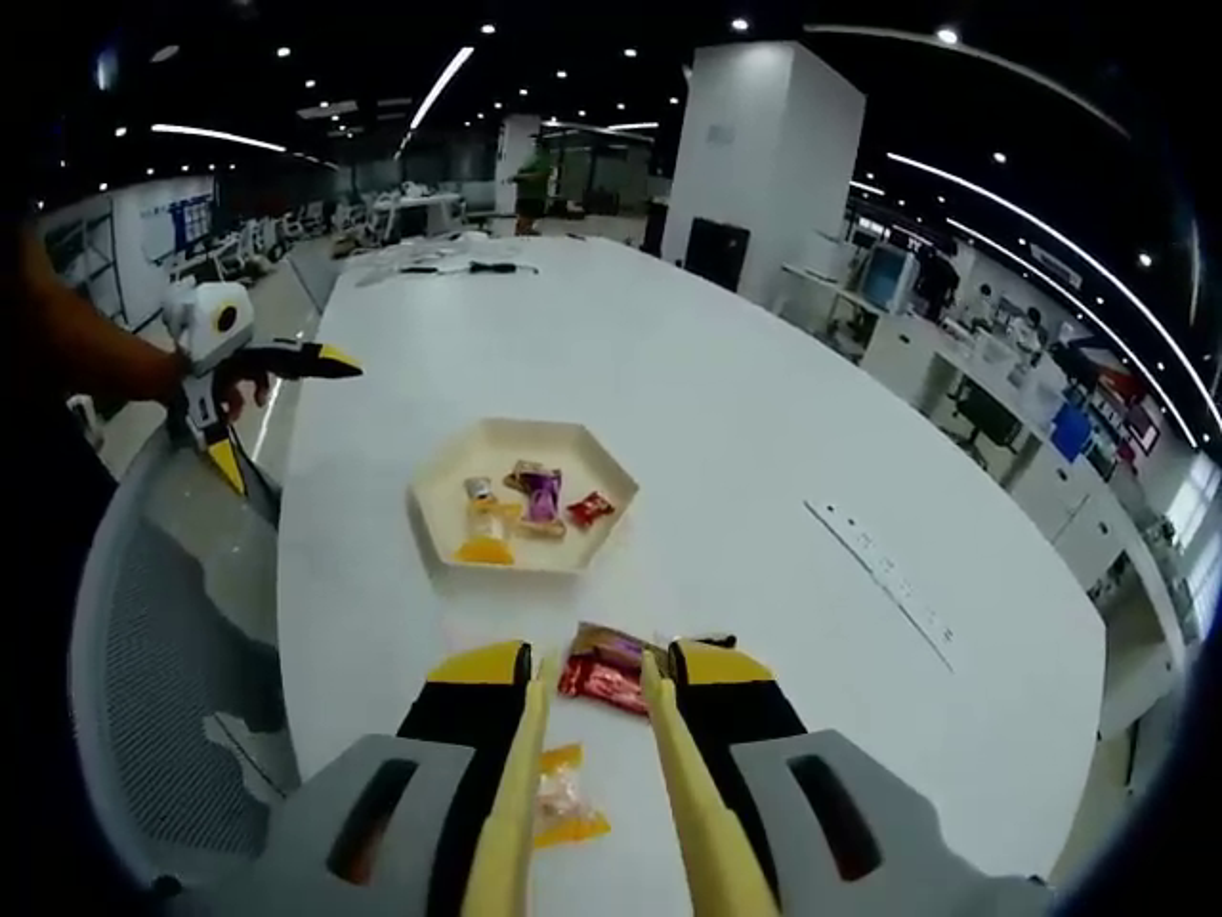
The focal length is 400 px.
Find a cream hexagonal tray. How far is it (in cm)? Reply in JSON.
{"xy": [442, 551], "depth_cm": 30.9}
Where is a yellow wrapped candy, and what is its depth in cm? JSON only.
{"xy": [564, 797], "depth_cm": 18.6}
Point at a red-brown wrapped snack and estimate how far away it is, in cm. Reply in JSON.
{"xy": [608, 671], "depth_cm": 26.6}
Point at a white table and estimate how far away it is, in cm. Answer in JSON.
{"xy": [764, 440], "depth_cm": 54.6}
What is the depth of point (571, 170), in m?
5.108
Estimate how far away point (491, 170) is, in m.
4.892
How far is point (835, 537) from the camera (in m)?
0.414
